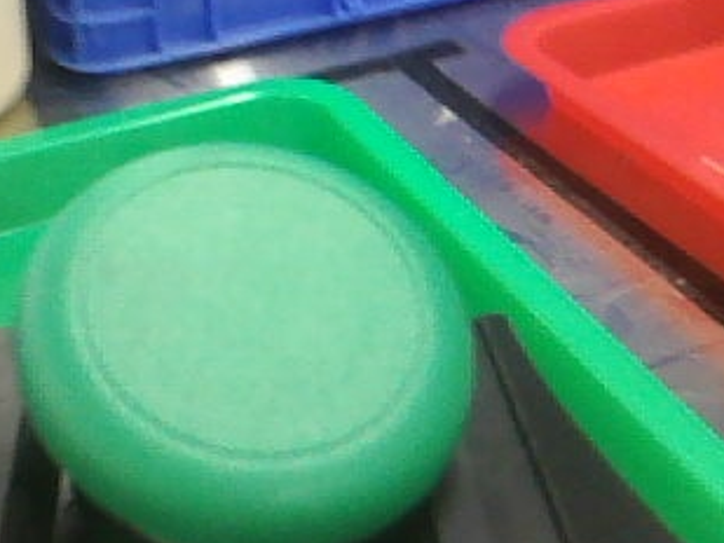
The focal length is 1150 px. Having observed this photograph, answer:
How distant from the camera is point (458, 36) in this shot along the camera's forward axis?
57.9 cm

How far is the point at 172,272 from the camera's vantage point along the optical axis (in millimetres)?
93

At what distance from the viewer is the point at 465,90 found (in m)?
0.534

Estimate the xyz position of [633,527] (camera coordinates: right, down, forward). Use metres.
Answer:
(0.019, 0.018, 0.090)

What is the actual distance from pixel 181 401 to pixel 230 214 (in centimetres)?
1.9

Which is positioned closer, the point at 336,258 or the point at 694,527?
the point at 336,258

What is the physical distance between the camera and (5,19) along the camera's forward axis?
49.2cm

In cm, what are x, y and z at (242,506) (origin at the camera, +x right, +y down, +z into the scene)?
(-0.8, 1.6, 8.3)

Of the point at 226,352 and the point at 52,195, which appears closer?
the point at 226,352

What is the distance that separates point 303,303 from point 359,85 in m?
0.456

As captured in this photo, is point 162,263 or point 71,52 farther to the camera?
point 71,52

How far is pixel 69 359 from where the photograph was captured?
0.087 meters

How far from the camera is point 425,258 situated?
0.331ft

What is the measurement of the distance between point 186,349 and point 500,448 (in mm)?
27

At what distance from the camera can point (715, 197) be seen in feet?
1.339

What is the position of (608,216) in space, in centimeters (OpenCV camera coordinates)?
(9.1, -2.1, 45.0)

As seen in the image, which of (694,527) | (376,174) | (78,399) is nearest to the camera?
(78,399)

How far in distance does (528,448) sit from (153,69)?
18.98 inches

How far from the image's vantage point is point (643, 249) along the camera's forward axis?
0.434 m

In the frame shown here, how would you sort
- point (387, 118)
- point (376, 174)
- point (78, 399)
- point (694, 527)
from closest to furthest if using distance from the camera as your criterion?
point (78, 399), point (694, 527), point (376, 174), point (387, 118)

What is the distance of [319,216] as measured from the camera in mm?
101

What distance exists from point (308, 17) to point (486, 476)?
50.1 cm
